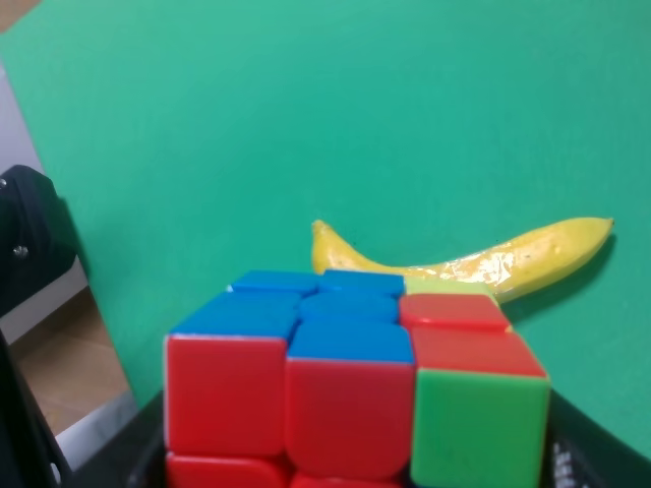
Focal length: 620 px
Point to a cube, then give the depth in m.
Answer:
(351, 391), 0.090 m
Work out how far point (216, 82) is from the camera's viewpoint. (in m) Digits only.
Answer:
0.435
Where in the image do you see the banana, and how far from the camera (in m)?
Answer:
(488, 265), 0.325 m
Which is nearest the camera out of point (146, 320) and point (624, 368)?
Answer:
point (624, 368)
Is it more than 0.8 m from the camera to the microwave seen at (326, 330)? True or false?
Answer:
No microwave in this image
